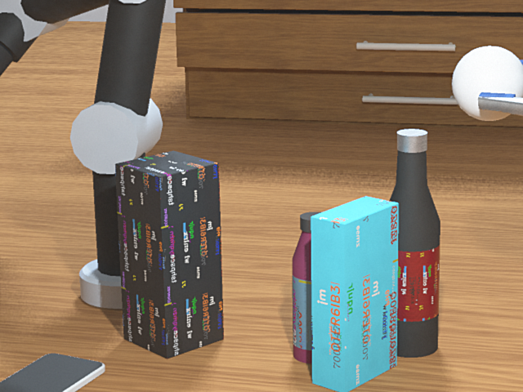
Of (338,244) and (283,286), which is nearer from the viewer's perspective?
(338,244)

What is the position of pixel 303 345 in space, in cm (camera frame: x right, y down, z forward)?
(4.3, 15.2, 134.1)

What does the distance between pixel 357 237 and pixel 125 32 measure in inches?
14.53

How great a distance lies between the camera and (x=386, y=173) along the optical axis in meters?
2.054

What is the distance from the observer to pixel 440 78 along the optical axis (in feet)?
7.602

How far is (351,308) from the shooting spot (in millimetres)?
1255

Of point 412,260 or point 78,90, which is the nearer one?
point 412,260

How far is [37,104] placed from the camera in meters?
2.603

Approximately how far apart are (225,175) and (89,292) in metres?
0.587

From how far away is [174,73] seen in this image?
2904 mm

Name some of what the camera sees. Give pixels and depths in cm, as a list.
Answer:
- box [354,292]: 125.4 cm

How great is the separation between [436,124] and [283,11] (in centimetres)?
41.7

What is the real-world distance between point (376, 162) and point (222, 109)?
41.0 cm

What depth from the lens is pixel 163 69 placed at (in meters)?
2.944

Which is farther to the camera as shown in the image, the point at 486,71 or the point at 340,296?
the point at 340,296

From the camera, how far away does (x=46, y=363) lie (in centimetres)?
133.7

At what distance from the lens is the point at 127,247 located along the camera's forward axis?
54.15 inches

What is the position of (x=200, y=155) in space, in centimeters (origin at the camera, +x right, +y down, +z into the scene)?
(-10.1, -6.7, 218.6)
